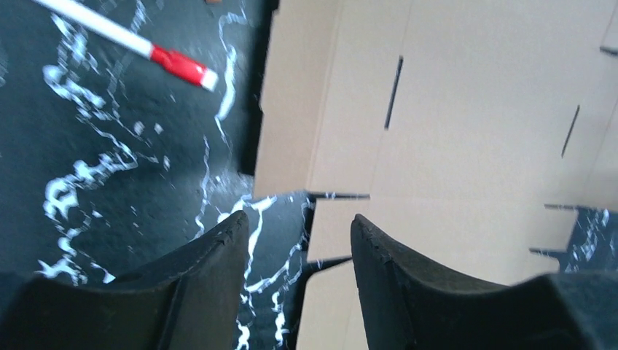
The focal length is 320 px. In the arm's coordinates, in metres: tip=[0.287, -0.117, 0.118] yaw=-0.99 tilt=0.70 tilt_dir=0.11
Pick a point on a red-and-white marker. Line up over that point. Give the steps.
Red-and-white marker: pixel (178, 65)
Where the gripper would land: (252, 168)
Error right in the image ≈ -0.047 m
Error up in the image ≈ 0.073 m
Image right, in the arm's axes = (cos(yaw), sin(yaw)) = (cos(-0.99), sin(-0.99)) = (0.549, -0.836)
Image up, in the arm's axes = (-sin(yaw), cos(yaw)) = (0.836, 0.549)
Move = error right × image right + error up × image up = -0.047 × (0.549, -0.836) + 0.073 × (0.836, 0.549) = (0.035, 0.079) m
Target = tip + move = (0.287, -0.117) + (0.035, 0.079) = (0.322, -0.038) m
Distance to move = √(0.035² + 0.079²) = 0.086 m
Already lined up (within 0.02 m)? 0.086 ≥ 0.02, so no
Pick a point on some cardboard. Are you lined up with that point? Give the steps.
Cardboard: pixel (496, 146)
Where the gripper would land: (252, 168)
Error right in the image ≈ 0.256 m
Error up in the image ≈ 0.004 m
Image right, in the arm's axes = (cos(yaw), sin(yaw)) = (cos(-0.99), sin(-0.99)) = (0.549, -0.836)
Image up, in the arm's axes = (-sin(yaw), cos(yaw)) = (0.836, 0.549)
Move = error right × image right + error up × image up = 0.256 × (0.549, -0.836) + 0.004 × (0.836, 0.549) = (0.144, -0.212) m
Target = tip + move = (0.287, -0.117) + (0.144, -0.212) = (0.431, -0.329) m
Distance to move = √(0.144² + (-0.212)²) = 0.256 m
Lined up (within 0.02 m)? 0.256 ≥ 0.02, so no
